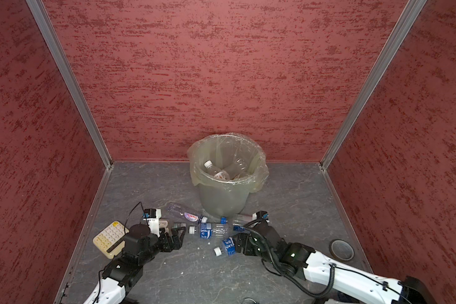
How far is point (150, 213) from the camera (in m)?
0.713
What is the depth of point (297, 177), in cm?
118.3
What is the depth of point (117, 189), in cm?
113.9
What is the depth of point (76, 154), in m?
0.982
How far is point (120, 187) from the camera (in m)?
1.135
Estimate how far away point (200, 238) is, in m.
0.935
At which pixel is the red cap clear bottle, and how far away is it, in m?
(238, 168), 0.965 m
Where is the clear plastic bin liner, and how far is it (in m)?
(226, 157), 1.014 m
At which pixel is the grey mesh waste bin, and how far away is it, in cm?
(226, 169), 103.0 cm
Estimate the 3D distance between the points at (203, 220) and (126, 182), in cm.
47.2
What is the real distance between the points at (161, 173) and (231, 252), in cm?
56.4
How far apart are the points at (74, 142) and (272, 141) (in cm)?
92.2
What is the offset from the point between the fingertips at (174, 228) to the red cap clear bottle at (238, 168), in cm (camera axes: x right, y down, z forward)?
25.1, -23.0, 14.6
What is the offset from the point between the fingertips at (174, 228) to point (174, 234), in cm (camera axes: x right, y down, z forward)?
1.4, -0.2, -9.5
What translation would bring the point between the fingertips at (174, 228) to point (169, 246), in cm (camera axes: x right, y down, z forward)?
-0.3, 3.5, -10.4
